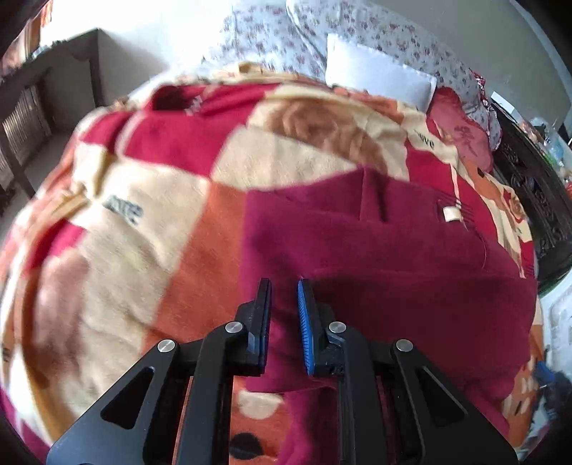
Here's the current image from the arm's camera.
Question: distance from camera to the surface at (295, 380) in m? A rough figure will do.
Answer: 0.11 metres

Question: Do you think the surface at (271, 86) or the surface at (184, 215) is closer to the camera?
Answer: the surface at (184, 215)

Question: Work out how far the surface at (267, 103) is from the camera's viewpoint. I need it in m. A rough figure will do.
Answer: 0.25 metres

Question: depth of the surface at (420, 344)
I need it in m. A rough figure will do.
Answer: 0.14 metres

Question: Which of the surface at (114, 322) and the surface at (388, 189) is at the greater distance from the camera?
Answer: the surface at (388, 189)

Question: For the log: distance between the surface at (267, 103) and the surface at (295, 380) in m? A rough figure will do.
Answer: 0.29 metres

